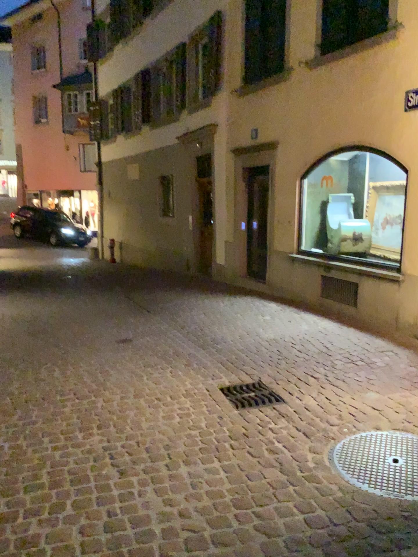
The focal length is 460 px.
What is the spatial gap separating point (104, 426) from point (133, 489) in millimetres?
759

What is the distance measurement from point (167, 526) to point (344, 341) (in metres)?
3.17

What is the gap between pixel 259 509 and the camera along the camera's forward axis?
214 centimetres

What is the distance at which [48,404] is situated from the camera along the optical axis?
3299mm

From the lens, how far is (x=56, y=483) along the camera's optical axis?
7.58 feet

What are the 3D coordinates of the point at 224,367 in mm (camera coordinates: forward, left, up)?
(4168, -146, -862)

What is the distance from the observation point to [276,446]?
2.73 m

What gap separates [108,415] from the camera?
3.13 metres

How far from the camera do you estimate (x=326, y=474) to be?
242cm

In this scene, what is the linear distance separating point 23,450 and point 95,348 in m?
2.07

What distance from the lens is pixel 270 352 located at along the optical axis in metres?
4.53

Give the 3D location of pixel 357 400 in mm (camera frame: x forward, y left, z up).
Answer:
(3355, -1084, -932)

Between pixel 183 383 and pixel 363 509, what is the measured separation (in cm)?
192

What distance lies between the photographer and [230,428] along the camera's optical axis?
296 centimetres

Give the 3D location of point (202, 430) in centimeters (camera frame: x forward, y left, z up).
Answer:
(293, 4, -101)

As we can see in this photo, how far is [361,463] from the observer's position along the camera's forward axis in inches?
99.4
